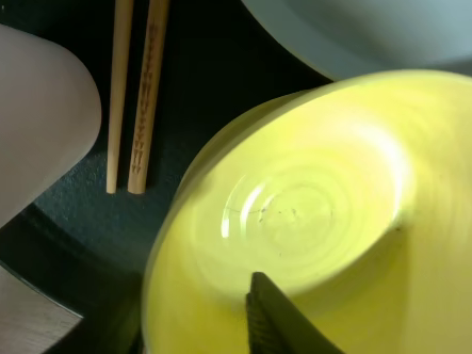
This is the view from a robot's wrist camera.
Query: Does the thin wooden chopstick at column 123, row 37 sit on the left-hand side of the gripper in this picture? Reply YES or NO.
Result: YES.
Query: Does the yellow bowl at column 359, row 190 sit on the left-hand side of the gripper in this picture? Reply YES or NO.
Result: NO.
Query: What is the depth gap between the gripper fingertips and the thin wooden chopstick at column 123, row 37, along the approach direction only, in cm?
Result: Approx. 7.8 centimeters.
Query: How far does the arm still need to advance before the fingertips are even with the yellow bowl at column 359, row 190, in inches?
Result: Approx. 2.1 inches.
